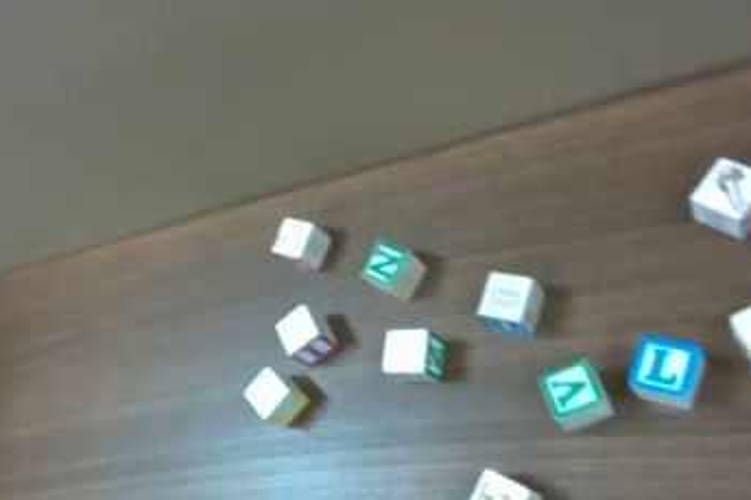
If this image loads line by line from the top down, which of the green-marked cube at (573, 387) or the tree cube at (732, 197) appears on screen first? the tree cube
If the tree cube at (732, 197) were knocked directly away from the green-marked cube at (573, 387), would it slide toward the right or left edge of the picture? right
If this photo were rotated a quarter turn counterclockwise, would the tree cube at (732, 197) end up below or above the green-marked cube at (573, 387)? above
For a loop over y counting down from height-1 in top-left-origin pixel coordinates, which is reached first, the green-marked cube at (573, 387) or the tree cube at (732, 197)? the green-marked cube
